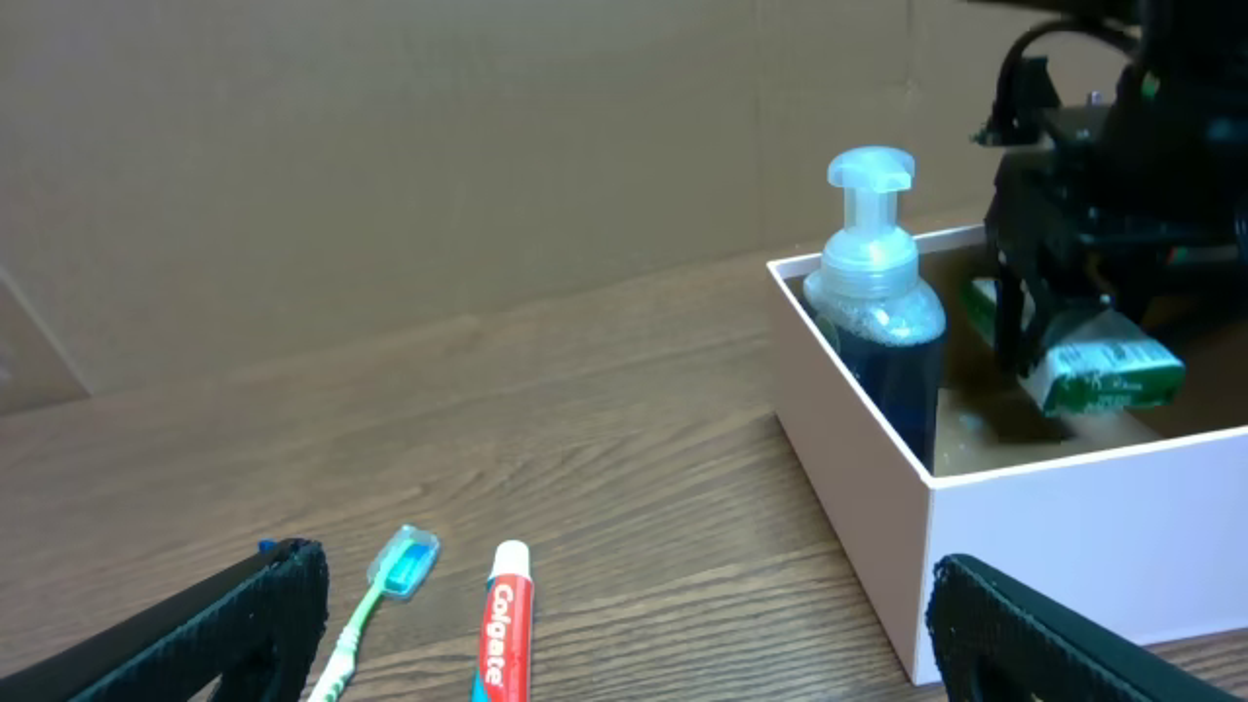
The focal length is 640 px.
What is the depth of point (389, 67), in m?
0.498
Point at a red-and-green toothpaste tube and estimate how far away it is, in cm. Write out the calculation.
Location: (500, 654)
Endpoints: (481, 620), (530, 623)
Size in the image = √((530 − 481)² + (623 − 620)²) = 49 px
Actual size ≈ 2.1 cm
Distance from the camera = focal length × actual size / size in the image = 640 × 2.1 / 49 = 27.4 cm
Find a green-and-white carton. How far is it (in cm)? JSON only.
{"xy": [1106, 371], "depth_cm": 26.1}
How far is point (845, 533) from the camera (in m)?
0.291
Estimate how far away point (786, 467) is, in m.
0.355
